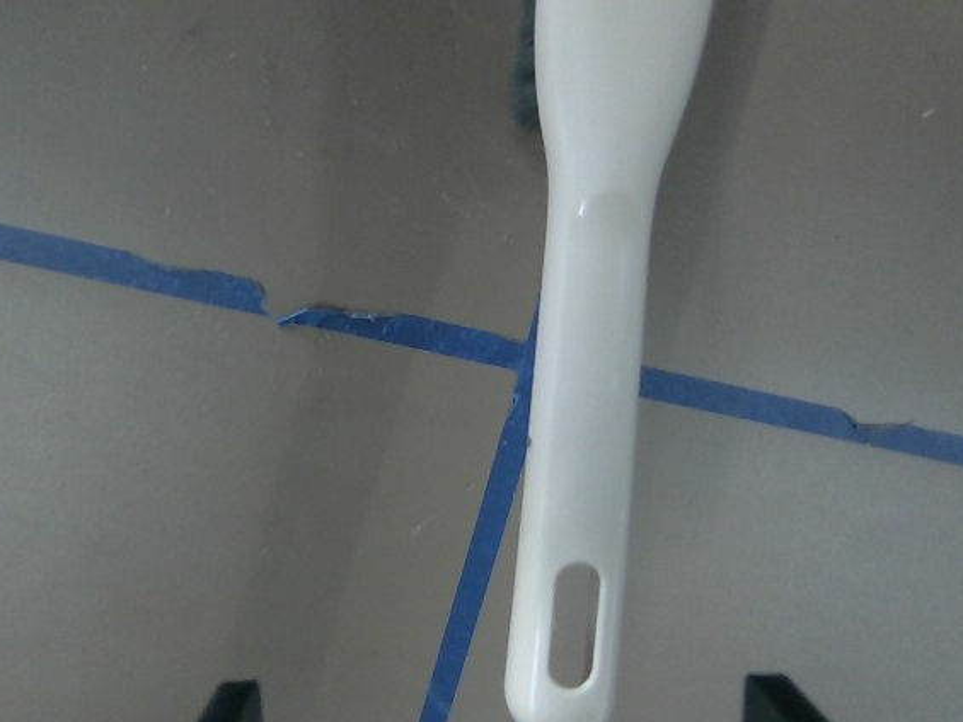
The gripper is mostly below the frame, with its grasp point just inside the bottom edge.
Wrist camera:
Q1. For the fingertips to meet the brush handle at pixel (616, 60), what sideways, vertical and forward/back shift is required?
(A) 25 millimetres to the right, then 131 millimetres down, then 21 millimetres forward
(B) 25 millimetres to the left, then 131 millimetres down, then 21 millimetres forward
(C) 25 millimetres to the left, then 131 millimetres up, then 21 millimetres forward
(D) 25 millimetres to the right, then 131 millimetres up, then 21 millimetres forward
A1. D

